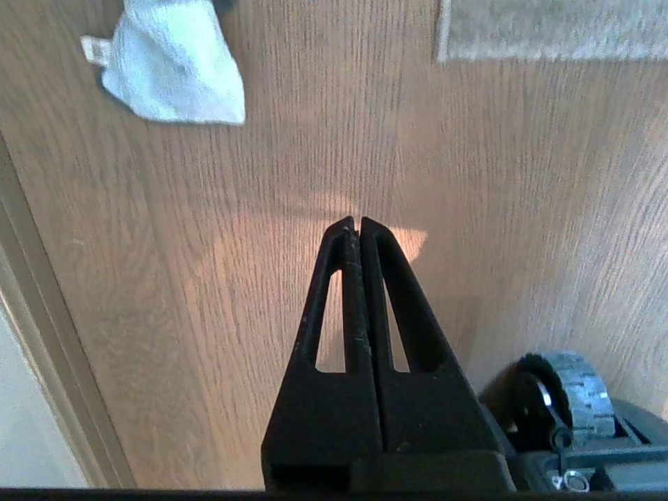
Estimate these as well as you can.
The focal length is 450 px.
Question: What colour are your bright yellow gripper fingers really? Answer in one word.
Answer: Black

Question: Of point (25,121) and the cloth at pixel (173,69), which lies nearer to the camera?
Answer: The cloth at pixel (173,69)

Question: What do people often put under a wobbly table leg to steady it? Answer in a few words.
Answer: A folded piece of paper

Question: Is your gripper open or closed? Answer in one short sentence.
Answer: My gripper is closed.

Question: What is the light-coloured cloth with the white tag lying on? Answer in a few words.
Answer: The wood-grain floor

